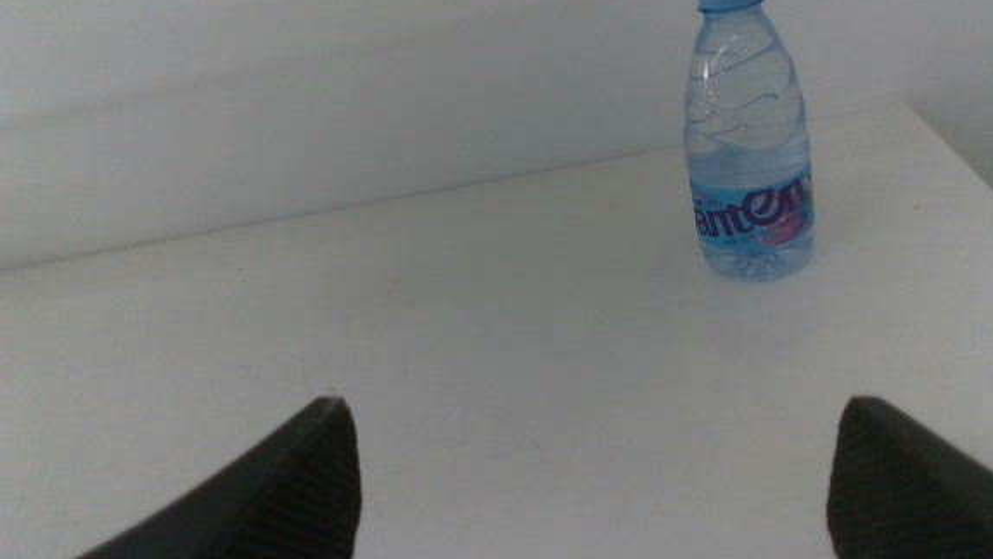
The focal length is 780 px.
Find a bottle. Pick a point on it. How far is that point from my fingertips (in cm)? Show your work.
Where the fingertips would meet: pixel (597, 454), depth ≈ 11.9 cm
Bottle: pixel (748, 146), depth ≈ 39.6 cm
Ahead = object depth - fingertip depth = 39.6 - 11.9 = 27.7 cm
Right of the fingertips ≈ 9.2 cm
Down from the fingertips ≈ -8.2 cm
Distance = sqrt(ahead^2 + right^2 + down^2) = sqrt(27.7^2 + 9.2^2 + (-8.2)^2) = 30.3 cm
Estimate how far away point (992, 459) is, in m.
0.302
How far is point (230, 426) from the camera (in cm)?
42.4
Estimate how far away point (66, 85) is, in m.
0.627
